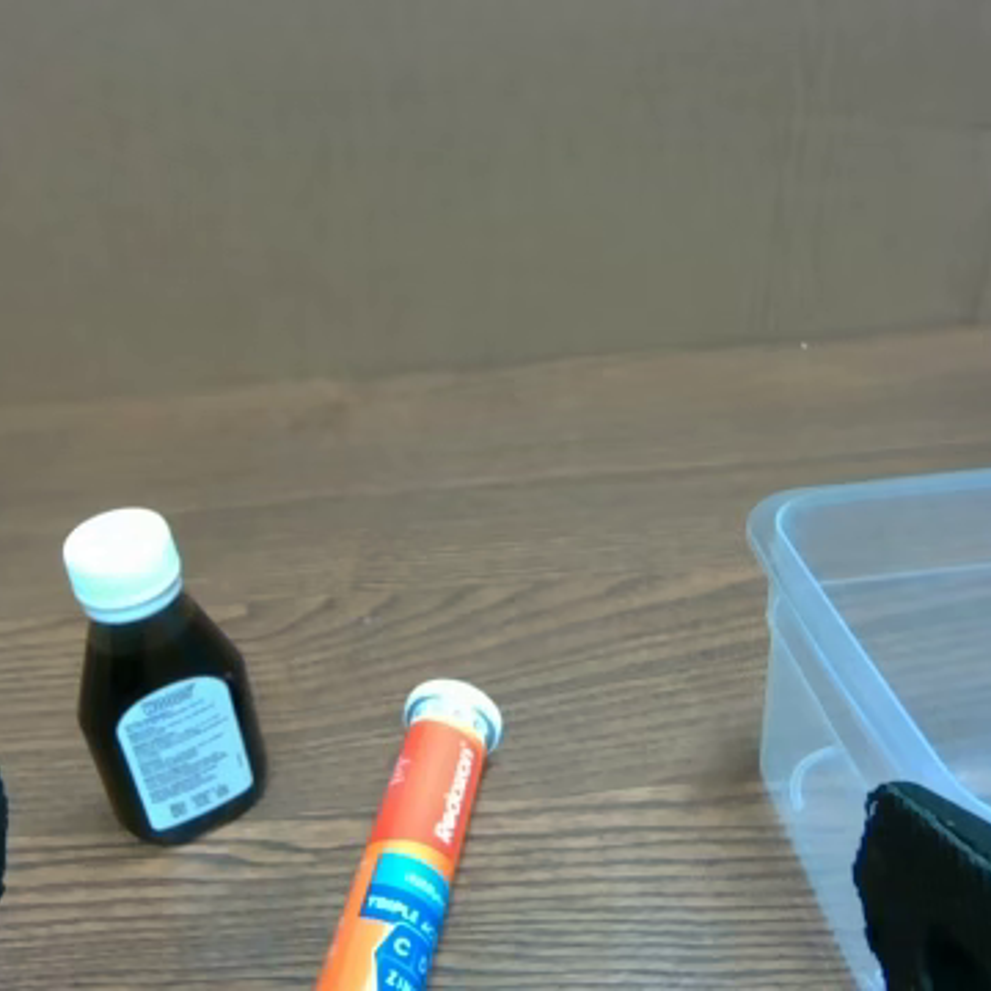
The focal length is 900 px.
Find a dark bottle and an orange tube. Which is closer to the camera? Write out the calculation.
Dark bottle: at (166, 703), depth ~ 26.7 cm
Orange tube: at (400, 898), depth ~ 24.0 cm
Compare the depths: 24.0 < 26.7
Closer to the camera: orange tube
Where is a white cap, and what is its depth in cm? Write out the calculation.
Position in the image: (125, 562)
Edges: (106, 512), (140, 616)
Size in pixels = sqrt((140 - 106)**2 + (616 - 512)**2) = 109 px
Actual size ~ 3.2 cm
Depth = focal length * actual size / size in pixels = 900 * 3.2 / 109 = 26.4 cm
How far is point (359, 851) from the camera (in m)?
0.287
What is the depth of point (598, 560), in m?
0.411
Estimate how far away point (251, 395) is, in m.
0.603
